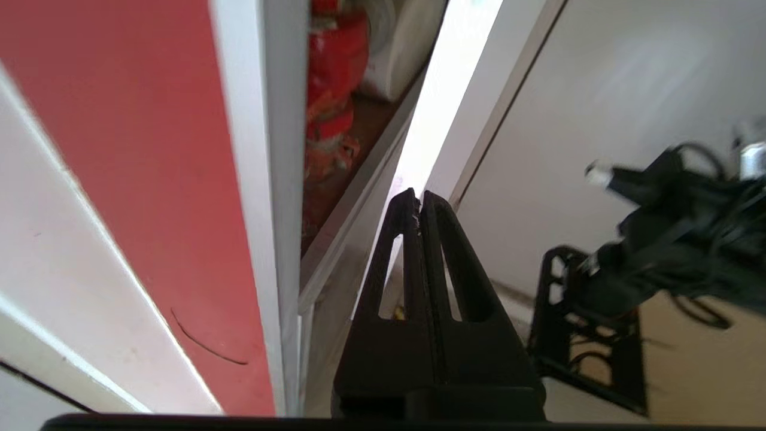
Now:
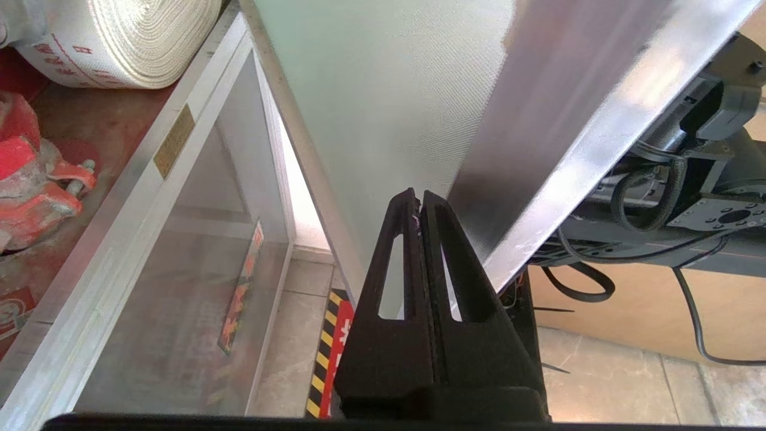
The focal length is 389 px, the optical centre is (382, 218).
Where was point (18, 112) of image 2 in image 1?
[347, 99]
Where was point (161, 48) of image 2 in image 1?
[399, 75]
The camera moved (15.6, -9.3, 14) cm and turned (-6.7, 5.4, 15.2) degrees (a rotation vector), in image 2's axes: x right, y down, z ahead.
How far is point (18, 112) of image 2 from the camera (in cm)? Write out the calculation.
Match in image 1: (347, 99)
Lens distortion: small
Without the rotation = (347, 99) rotated by (6.7, -5.4, -15.2) degrees = (269, 65)
Shift in x = 269 - 18 = 251 px
Pixels from centre = 269 - 382 = -113 px
Depth = (focal length * move right - pixels from centre * move ahead) / shift = (389 * 15.6 - (-113) * 14) / 251 = (6068.4 - (-1582)) / 251 = 7650.4 / 251 = 30.5 cm
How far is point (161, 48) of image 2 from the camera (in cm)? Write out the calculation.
Match in image 1: (399, 75)
Lens distortion: small
Without the rotation = (399, 75) rotated by (6.7, -5.4, -15.2) degrees = (316, 26)
Shift in x = 316 - 161 = 155 px
Pixels from centre = 316 - 382 = -66 px
Depth = (focal length * move right - pixels from centre * move ahead) / shift = (389 * 15.6 - (-66) * 14) / 155 = (6068.4 - (-924)) / 155 = 6992.4 / 155 = 45.1 cm
